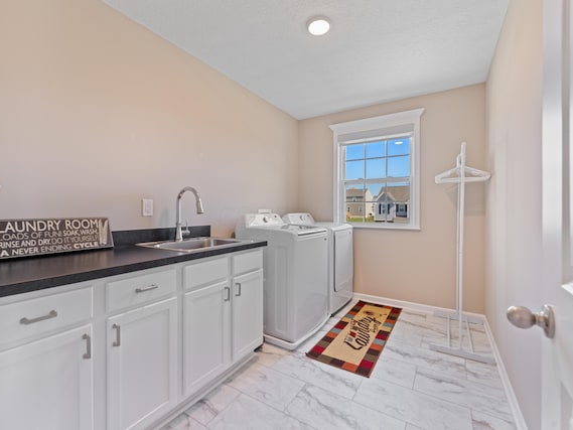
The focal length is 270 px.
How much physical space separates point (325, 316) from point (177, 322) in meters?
1.64

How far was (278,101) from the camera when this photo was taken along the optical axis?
10.3 ft

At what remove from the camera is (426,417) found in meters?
1.51

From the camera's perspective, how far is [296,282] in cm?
221

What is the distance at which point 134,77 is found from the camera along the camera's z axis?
184 cm

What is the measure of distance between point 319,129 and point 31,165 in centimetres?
300

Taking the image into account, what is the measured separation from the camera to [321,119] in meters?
3.60

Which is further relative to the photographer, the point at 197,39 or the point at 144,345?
the point at 197,39

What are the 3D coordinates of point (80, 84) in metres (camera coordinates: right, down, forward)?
(-1.23, -0.78, 1.56)

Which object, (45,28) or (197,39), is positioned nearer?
(45,28)

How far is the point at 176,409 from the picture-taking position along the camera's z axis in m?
1.48

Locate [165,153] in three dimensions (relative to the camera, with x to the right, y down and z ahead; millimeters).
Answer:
(-933, -473, 2035)

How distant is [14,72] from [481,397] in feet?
10.5

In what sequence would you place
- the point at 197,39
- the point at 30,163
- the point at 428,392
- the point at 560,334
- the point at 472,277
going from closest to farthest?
the point at 560,334 < the point at 30,163 < the point at 428,392 < the point at 197,39 < the point at 472,277

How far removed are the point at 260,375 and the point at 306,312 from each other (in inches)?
26.1

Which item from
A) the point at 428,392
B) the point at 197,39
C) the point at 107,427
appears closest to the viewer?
the point at 107,427

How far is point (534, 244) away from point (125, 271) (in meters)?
1.85

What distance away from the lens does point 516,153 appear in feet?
5.06

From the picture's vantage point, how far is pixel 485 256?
259 cm

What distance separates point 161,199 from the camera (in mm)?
2014

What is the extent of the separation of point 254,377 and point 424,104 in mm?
3127

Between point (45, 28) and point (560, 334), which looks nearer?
point (560, 334)

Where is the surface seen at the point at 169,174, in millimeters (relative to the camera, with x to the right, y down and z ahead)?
(-915, -315, 2065)
